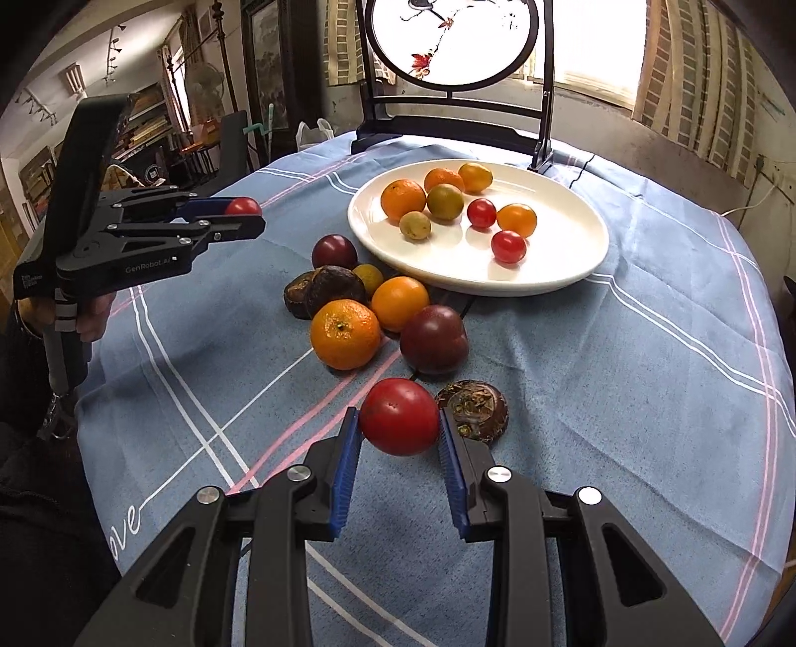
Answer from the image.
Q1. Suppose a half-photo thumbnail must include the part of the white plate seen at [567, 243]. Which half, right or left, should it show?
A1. right

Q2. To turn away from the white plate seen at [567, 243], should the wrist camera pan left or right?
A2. left

